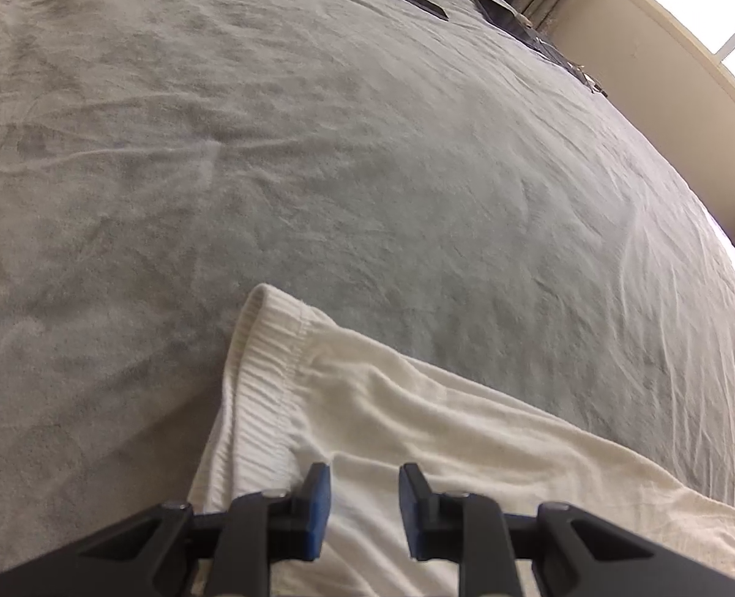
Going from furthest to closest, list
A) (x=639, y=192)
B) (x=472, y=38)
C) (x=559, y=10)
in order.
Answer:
1. (x=559, y=10)
2. (x=472, y=38)
3. (x=639, y=192)

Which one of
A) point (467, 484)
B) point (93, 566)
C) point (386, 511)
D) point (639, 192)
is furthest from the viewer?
point (639, 192)

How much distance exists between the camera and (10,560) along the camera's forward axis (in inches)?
3.80

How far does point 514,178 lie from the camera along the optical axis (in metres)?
0.405

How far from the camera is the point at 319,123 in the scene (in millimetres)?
308

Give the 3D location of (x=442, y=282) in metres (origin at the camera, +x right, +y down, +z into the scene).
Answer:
(0.043, -0.010, 0.267)

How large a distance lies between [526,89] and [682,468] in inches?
23.87

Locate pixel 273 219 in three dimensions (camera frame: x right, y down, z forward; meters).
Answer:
(-0.049, -0.042, 0.234)

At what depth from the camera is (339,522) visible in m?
0.148

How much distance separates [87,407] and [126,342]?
0.103 ft

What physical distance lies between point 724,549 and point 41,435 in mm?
480

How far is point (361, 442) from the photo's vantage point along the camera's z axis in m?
0.171

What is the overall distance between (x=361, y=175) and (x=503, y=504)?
0.211m

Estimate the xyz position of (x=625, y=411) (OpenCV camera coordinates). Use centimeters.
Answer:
(18.5, 7.5, 28.4)

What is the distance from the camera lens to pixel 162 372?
165 millimetres

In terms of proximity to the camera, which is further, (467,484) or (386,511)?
(467,484)

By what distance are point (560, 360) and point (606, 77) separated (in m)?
2.222

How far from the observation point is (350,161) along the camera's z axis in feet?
0.963

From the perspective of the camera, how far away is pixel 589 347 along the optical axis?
304 mm

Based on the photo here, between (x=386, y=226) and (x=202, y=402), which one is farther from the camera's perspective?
(x=386, y=226)

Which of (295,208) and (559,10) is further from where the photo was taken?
(559,10)

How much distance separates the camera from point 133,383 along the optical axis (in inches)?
6.18

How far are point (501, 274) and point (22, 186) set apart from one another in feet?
0.958
